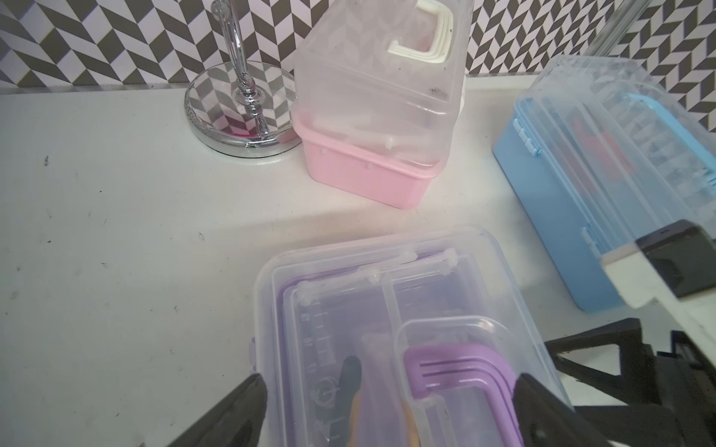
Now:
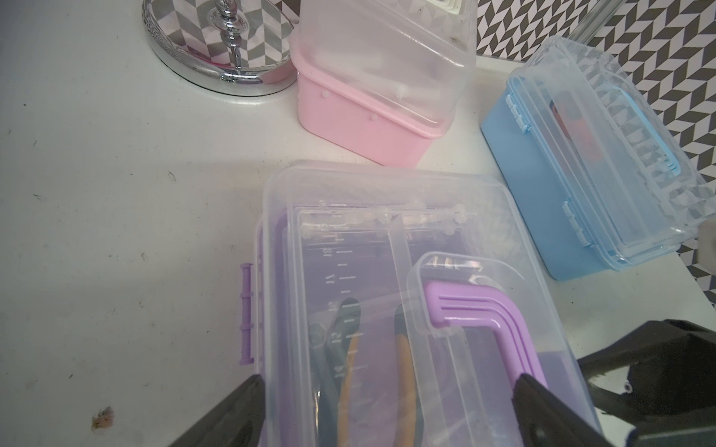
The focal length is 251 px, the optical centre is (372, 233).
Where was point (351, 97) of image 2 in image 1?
[346, 152]
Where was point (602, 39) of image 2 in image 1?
[636, 34]
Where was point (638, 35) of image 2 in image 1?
[679, 23]
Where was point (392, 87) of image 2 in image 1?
[381, 139]
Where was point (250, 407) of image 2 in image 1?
on the gripper
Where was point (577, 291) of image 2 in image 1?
hidden
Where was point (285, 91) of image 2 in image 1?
[297, 146]
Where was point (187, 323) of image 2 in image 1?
[209, 367]
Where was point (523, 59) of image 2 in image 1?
[544, 69]
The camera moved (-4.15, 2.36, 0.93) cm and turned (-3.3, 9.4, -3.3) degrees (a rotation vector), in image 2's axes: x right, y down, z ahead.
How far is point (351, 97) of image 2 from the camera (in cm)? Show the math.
Same point in image 1: (346, 152)
Lens distortion: small, but non-square pixels can throw off triangulation
Estimated depth ≈ 22.6 cm
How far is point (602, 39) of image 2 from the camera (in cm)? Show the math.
Same point in image 1: (636, 34)
Lens distortion: small, but non-square pixels can throw off triangulation
Estimated depth ≈ 55.1 cm
